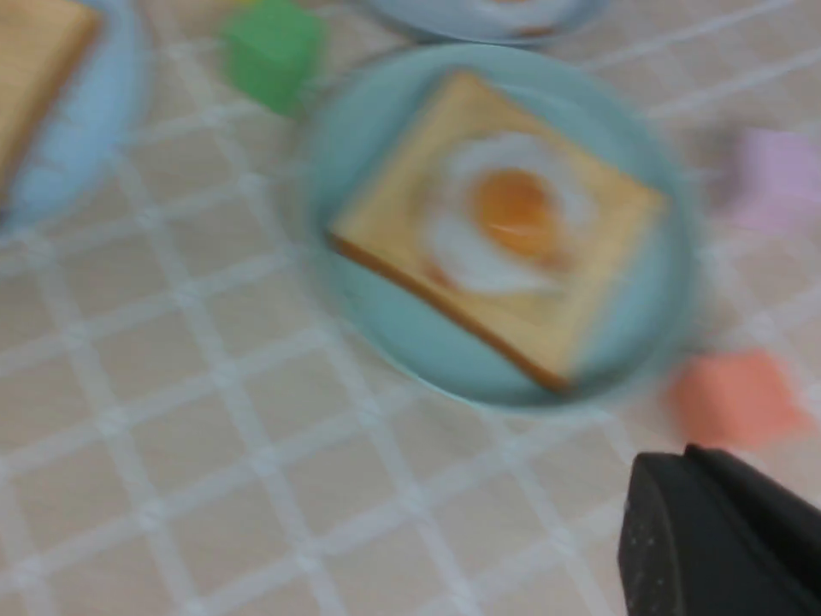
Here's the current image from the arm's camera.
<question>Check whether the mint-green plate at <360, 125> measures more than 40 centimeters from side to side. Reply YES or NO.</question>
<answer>NO</answer>
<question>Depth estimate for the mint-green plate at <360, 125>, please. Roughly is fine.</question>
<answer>I'd say 37 centimeters.</answer>
